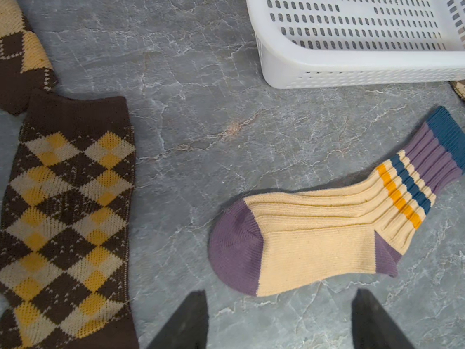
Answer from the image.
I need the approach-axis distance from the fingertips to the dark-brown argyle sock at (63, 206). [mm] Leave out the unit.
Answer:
96
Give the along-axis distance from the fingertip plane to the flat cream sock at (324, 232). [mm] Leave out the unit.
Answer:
134
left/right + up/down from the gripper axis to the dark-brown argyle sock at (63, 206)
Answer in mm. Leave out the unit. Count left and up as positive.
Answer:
[+148, -34]
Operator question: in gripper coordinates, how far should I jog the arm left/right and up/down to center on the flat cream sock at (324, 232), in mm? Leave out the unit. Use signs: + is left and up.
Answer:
[-47, -91]
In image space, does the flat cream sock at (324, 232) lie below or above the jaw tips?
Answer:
above
